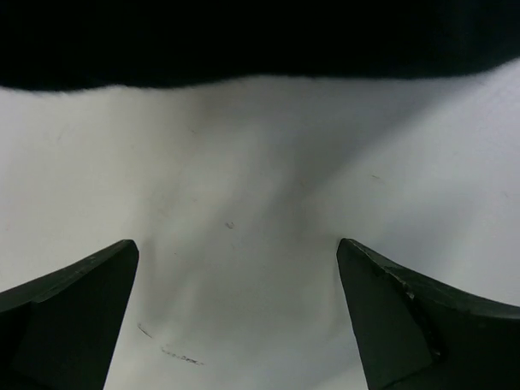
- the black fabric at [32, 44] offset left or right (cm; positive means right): -9.0
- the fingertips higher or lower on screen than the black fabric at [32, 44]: lower
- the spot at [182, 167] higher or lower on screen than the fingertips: higher
